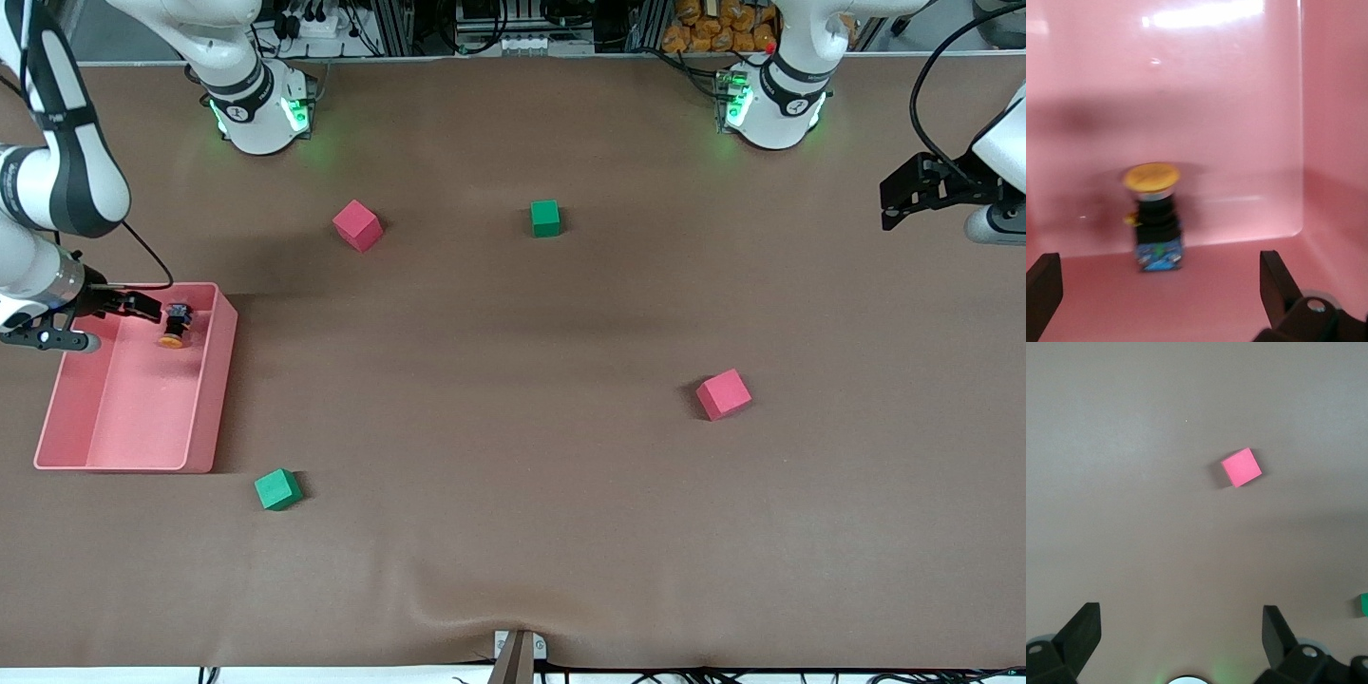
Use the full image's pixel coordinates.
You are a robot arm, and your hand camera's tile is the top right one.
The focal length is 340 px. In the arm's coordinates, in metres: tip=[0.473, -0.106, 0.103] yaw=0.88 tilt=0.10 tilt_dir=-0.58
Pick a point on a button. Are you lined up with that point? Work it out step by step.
Button: at (1156, 228)
Going straight down, the gripper lands at: (1165, 197)
Gap right in the picture ≈ -0.007 m
Gap up in the picture ≈ -0.025 m
Picture right, in the arm's axes = (cos(yaw), sin(yaw)) = (cos(0.88), sin(0.88)) = (0.637, 0.771)
Picture up, in the arm's axes = (-sin(yaw), cos(yaw)) = (-0.771, 0.637)
Move = gap right × picture right + gap up × picture up = -0.007 × (0.637, 0.771) + (-0.025) × (-0.771, 0.637) = (0.015, -0.021) m
Goal = tip + move = (0.473, -0.106) + (0.015, -0.021) = (0.488, -0.127) m
Length of the move = √(0.015² + (-0.021)²) = 0.026 m
Lined up (within 0.02 m)? 0.026 ≥ 0.02, so no
